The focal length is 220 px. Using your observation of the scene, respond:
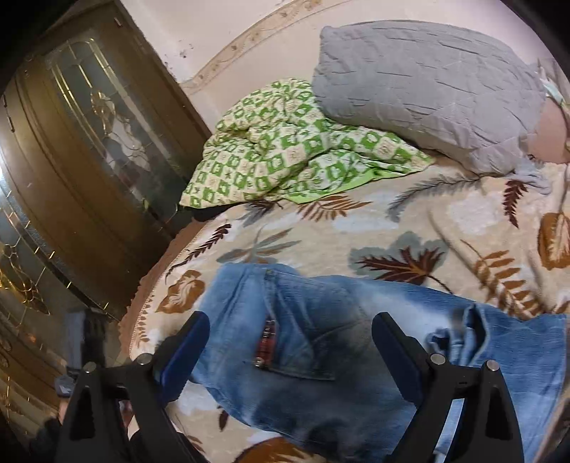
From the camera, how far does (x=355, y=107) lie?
1.289 ft

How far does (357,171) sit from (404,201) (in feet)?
0.435

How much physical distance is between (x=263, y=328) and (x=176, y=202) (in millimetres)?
988

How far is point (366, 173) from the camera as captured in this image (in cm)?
41.9

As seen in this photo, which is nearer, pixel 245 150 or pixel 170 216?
pixel 245 150

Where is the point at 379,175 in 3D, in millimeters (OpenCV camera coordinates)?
(191, -159, 414)

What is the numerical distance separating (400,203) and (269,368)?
0.325 m

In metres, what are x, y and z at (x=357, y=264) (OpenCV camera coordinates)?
(0.098, 0.019, 0.298)

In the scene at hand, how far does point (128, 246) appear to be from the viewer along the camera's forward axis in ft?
2.660

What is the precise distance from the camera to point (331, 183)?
43.9cm

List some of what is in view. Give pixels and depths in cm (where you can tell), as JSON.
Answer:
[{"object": "green checked blanket", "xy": [285, 150], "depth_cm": 44.6}, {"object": "grey pillow", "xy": [428, 82]}, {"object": "leaf-patterned bedspread", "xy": [410, 214], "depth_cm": 31.2}]

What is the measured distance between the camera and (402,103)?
0.309 m

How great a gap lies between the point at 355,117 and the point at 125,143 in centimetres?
98.9

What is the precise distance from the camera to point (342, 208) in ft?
1.300

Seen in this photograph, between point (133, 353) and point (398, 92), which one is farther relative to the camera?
point (133, 353)

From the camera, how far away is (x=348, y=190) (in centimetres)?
42.8

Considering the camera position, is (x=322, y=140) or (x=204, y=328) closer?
(x=204, y=328)

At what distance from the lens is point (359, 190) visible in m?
0.416
